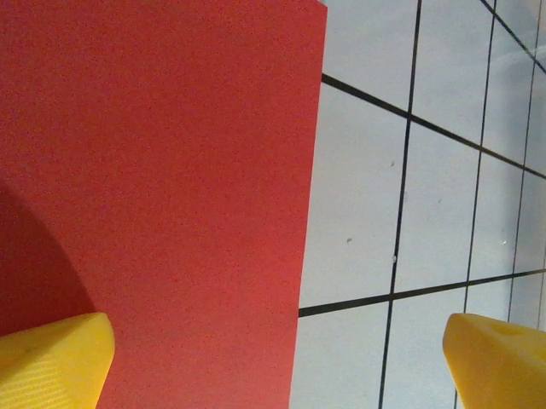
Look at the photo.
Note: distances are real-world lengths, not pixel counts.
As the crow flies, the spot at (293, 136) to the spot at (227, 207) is four centimetres.
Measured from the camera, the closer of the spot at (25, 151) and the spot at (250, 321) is the spot at (25, 151).
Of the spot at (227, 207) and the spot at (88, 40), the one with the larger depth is the spot at (227, 207).
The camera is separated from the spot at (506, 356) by seven centimetres.
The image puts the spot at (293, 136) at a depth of thirteen centimetres.
